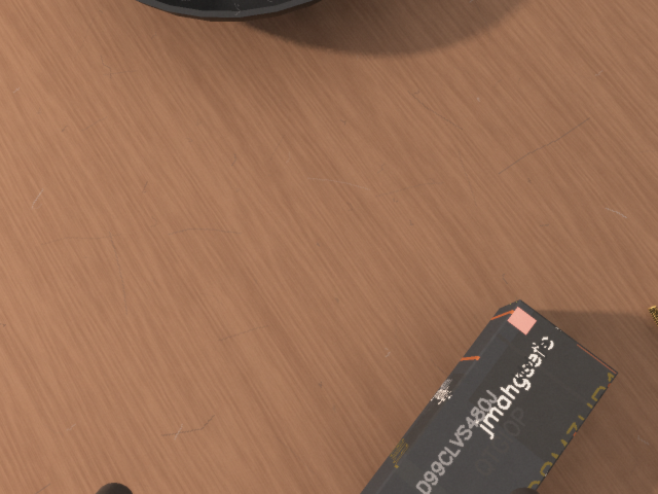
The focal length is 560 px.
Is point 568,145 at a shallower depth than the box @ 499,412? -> No.
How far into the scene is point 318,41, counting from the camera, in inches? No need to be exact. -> Around 11 in.
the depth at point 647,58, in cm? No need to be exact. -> Around 27 cm.
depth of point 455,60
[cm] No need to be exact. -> Around 27 cm.
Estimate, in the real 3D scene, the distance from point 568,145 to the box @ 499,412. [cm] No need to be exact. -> Around 13 cm.
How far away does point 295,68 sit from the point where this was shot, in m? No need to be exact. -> Around 0.28 m.
